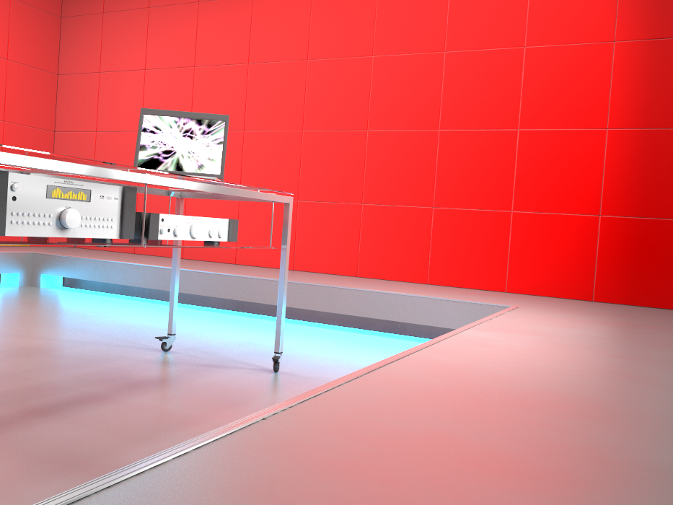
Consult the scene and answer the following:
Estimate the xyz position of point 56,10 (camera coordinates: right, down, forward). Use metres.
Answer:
(-2.44, -2.11, 5.54)

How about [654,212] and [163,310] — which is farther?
[163,310]

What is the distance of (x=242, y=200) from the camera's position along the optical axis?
253 centimetres

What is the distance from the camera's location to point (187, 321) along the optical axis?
353 cm

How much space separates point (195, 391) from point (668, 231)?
278 centimetres

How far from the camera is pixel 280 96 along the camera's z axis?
15.2 ft

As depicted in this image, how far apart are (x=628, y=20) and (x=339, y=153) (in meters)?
1.93

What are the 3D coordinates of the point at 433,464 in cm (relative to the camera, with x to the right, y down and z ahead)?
(13, 29, 88)

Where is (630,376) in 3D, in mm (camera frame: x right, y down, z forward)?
(727, 306, 1590)

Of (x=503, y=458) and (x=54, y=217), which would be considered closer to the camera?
(x=503, y=458)

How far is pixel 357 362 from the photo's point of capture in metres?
2.75

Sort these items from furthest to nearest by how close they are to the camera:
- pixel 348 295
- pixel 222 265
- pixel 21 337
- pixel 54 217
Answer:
pixel 222 265 > pixel 348 295 > pixel 21 337 > pixel 54 217

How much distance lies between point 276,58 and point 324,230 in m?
1.32

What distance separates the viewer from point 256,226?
15.5ft

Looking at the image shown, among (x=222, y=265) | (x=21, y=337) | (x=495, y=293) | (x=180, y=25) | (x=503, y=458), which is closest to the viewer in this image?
(x=503, y=458)

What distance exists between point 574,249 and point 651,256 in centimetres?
41

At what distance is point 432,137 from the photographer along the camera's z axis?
13.6 feet

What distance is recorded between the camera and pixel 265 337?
3.19 m

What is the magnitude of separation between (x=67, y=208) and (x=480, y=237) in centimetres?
289

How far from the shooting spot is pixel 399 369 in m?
1.47

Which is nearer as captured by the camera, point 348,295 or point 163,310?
point 348,295

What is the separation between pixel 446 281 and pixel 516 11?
1717mm

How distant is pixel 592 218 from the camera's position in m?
3.72
